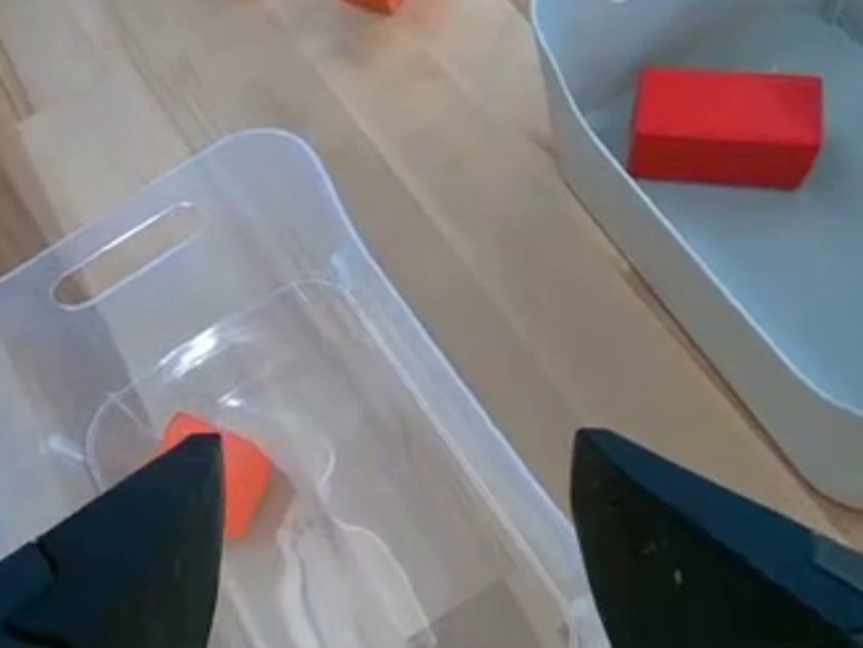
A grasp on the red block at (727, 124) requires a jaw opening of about 3.8 centimeters.
